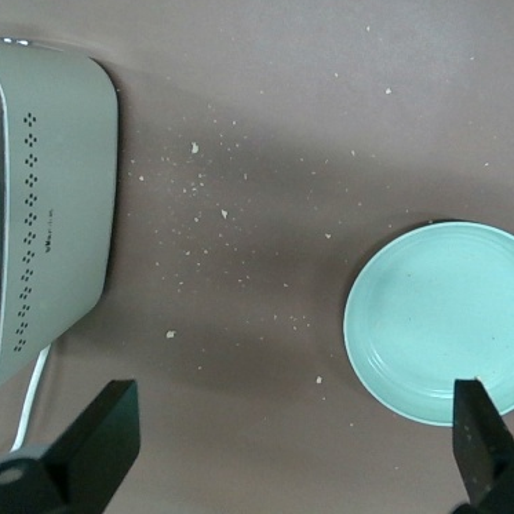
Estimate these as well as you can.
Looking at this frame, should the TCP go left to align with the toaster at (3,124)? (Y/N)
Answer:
Y
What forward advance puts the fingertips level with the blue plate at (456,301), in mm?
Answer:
Approx. 330 mm.
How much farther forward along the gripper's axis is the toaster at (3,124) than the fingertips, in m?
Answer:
0.158 m more.
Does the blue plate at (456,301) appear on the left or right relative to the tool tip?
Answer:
It's right for the blue plate at (456,301).
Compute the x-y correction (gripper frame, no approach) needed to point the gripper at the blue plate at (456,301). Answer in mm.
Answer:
It's 127 mm right and 72 mm down in the gripper's frame.
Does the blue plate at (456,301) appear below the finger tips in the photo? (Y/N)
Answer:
N.
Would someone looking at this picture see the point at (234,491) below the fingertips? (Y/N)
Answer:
Y.
